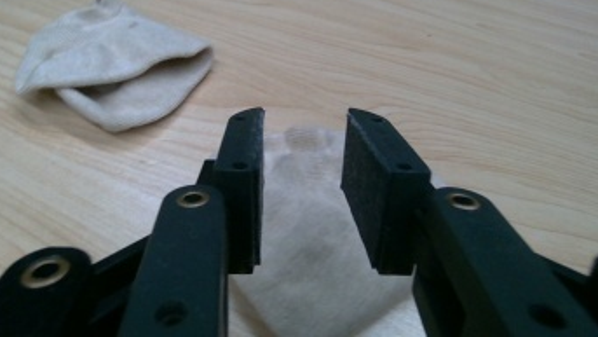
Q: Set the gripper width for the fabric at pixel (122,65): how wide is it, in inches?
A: 3.5 inches
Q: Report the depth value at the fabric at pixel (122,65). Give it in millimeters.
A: 196 millimeters
